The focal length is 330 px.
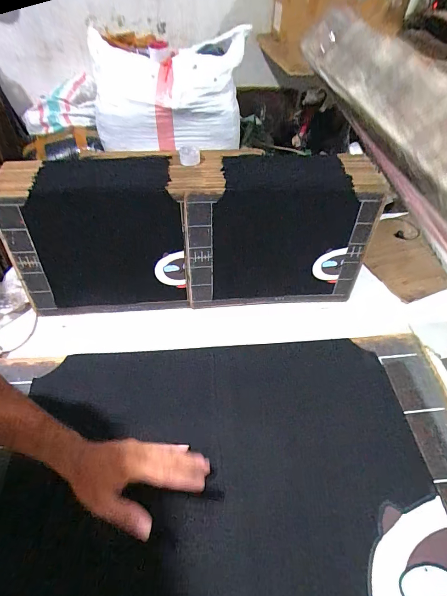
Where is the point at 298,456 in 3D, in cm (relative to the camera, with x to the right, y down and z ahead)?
(11.3, 23.9, 50.6)

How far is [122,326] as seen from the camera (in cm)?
165.4

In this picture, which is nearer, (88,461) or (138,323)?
(88,461)

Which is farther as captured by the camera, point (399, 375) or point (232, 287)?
point (232, 287)

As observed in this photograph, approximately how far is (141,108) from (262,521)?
1.350 metres

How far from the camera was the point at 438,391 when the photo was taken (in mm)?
573

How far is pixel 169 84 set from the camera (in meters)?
1.317

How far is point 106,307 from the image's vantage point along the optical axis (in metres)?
1.607

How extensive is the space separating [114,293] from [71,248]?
0.919ft

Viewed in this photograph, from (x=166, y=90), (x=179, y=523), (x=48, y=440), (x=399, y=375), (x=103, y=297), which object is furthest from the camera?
(x=103, y=297)

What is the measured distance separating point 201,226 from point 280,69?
81.3 cm

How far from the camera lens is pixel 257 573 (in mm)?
439

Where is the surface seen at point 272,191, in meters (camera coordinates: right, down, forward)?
(0.188, -0.407, 1.277)

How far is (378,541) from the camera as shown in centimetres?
43.4

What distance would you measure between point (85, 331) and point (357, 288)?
1413 mm

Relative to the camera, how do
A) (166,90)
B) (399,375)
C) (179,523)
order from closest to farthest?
(179,523), (399,375), (166,90)

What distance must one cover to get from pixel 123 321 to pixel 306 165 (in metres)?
1.091

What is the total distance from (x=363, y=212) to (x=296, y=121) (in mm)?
895

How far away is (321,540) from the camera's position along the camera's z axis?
444mm

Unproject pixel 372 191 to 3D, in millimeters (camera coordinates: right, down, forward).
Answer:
(608, -435, 1360)

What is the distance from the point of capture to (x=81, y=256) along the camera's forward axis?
1543 millimetres

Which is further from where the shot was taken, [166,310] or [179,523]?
[166,310]

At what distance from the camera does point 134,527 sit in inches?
15.36
